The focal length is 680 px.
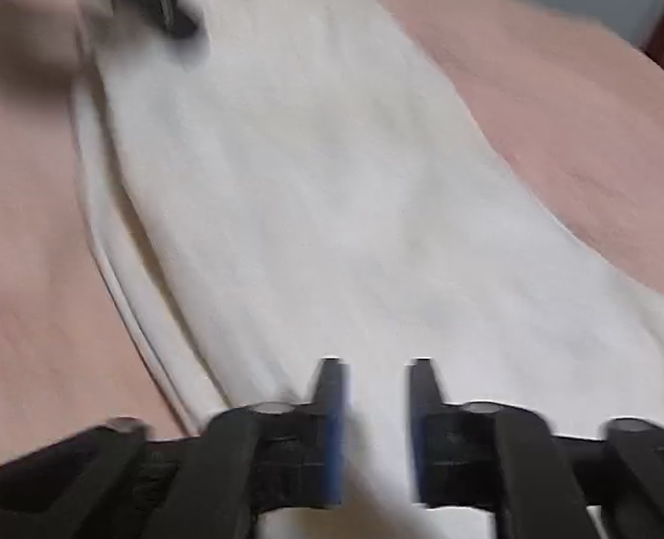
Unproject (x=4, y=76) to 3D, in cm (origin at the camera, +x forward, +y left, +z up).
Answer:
(31.3, 17.3, 9.7)

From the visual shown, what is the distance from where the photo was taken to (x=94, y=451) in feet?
0.283

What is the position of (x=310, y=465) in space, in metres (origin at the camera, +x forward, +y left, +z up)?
(0.101, 0.004, -0.030)

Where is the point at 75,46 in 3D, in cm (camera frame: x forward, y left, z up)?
(35.5, 15.0, 12.5)

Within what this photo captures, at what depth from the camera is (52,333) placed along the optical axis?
8.90 inches

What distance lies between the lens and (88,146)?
0.966ft

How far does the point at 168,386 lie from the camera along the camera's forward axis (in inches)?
8.73

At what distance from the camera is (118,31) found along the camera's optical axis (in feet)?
1.075

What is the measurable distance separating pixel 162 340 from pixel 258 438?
0.143 metres

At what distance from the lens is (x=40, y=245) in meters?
0.253

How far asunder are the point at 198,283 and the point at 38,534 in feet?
0.619

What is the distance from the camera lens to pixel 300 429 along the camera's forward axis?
0.105m

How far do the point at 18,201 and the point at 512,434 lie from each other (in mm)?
239

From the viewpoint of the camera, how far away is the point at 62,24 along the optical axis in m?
0.366

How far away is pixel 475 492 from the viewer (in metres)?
0.101
